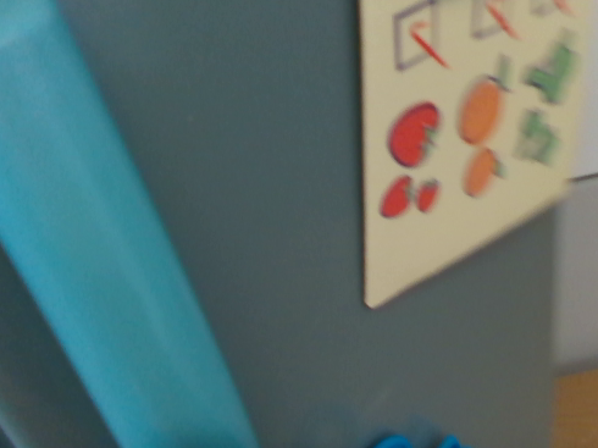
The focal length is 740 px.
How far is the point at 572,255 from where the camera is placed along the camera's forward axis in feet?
1.433

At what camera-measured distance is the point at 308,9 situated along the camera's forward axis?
0.122m

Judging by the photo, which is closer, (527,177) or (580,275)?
(527,177)

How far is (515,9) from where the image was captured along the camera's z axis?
14.8 cm

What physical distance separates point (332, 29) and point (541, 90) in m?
0.062

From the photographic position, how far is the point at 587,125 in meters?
0.385

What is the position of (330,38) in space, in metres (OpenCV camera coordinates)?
(0.005, -0.031, 0.127)

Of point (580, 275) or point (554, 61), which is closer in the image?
point (554, 61)

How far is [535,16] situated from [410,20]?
1.48 inches

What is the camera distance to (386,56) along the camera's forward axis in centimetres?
13.1

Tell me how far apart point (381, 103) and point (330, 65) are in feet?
0.040

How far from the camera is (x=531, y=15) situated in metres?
0.152

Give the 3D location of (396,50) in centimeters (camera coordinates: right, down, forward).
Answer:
(1.7, -3.0, 13.1)

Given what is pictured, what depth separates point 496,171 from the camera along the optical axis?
0.166 meters

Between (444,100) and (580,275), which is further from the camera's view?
(580,275)

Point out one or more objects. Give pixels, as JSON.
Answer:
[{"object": "teal handle", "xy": [78, 269]}, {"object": "grey fridge door", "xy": [261, 183]}]

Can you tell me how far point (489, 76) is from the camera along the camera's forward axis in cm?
15.0

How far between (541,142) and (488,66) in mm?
33
